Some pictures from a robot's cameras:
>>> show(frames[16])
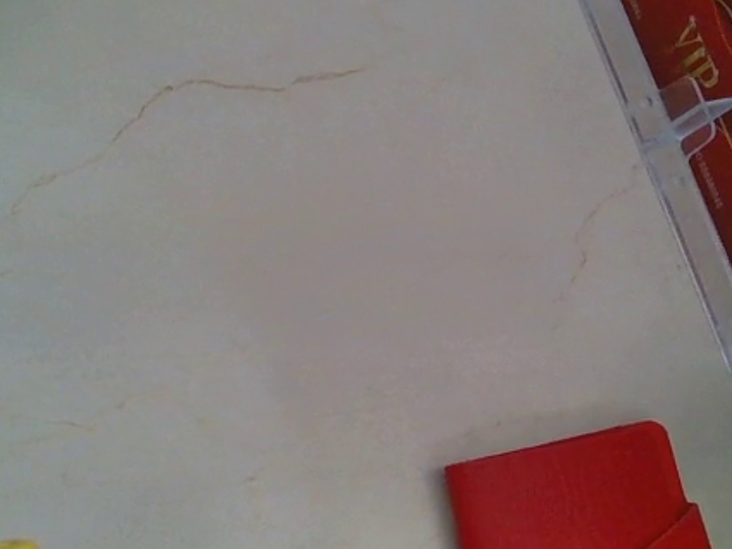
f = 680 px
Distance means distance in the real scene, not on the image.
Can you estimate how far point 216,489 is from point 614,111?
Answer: ~21.4 cm
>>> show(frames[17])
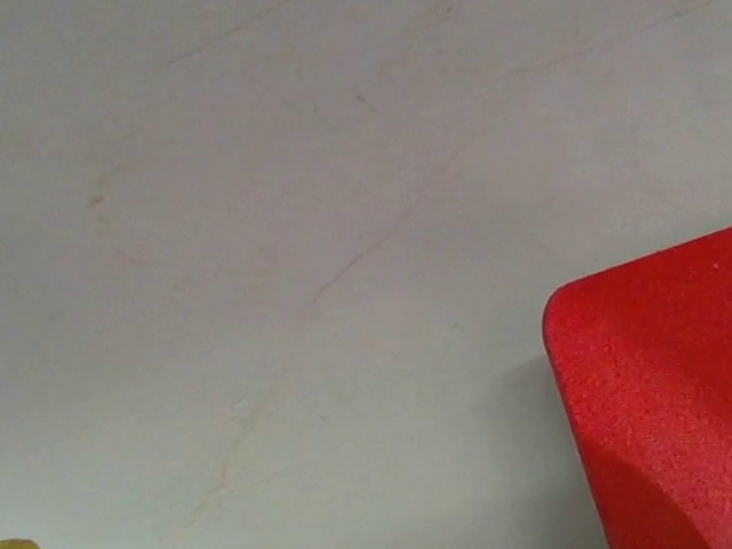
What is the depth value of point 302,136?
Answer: ~12.1 cm
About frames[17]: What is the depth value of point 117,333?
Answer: ~12.8 cm
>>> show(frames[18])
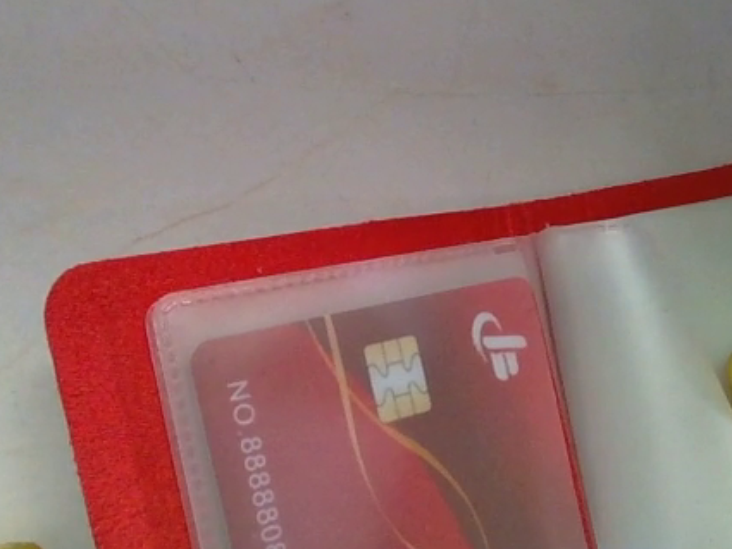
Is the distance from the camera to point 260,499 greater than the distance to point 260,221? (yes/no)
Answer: no
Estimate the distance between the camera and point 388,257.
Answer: ~10.1 cm
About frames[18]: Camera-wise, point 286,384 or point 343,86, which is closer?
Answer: point 286,384
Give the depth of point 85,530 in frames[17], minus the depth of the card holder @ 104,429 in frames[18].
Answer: 4.7 cm
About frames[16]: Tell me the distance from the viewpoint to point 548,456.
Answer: ~20.5 cm
